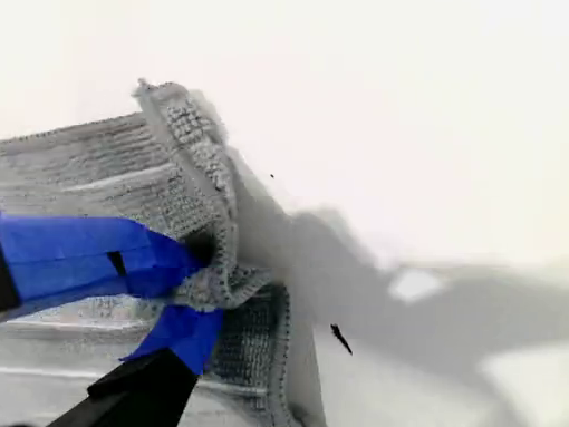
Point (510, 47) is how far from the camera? 12.4cm
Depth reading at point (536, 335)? 13.4cm
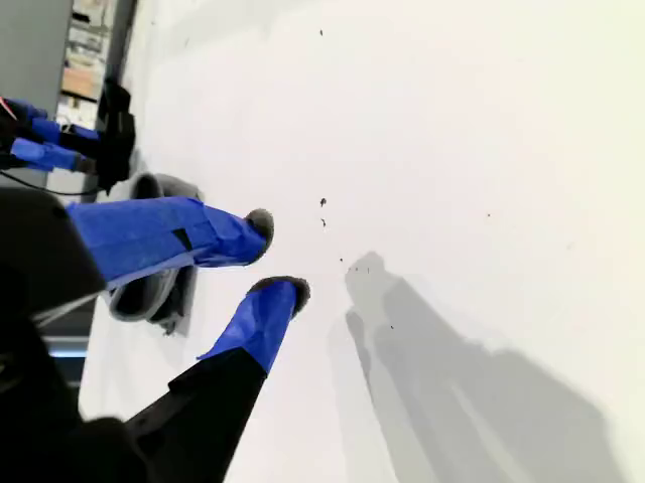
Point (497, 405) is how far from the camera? 11.4cm
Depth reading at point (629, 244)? 9.6cm
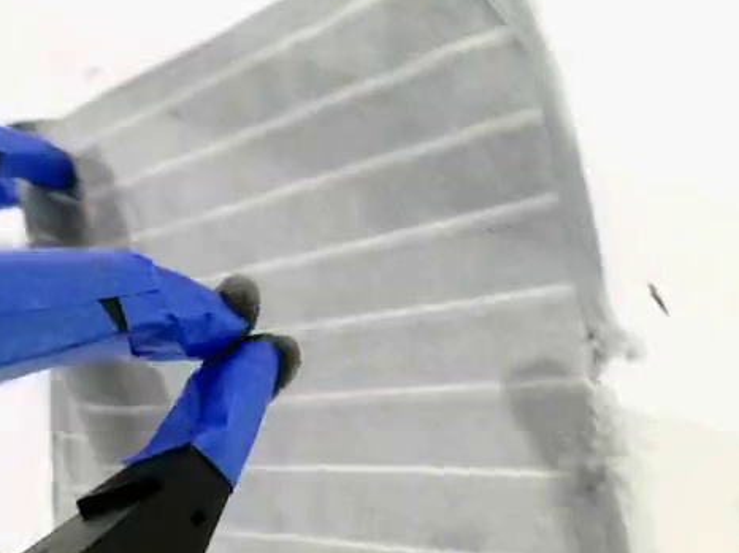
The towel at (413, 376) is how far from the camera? 23.3cm
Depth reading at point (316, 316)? 25.3cm
